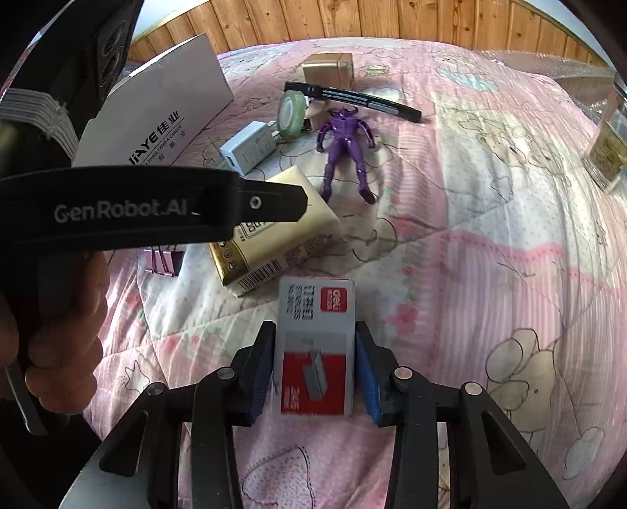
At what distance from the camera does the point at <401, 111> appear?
about 18.4cm
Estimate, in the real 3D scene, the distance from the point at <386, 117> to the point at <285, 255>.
about 18.0cm
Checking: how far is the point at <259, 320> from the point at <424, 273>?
about 10.0cm
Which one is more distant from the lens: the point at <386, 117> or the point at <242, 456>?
the point at <386, 117>
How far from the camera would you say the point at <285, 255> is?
about 13.1cm
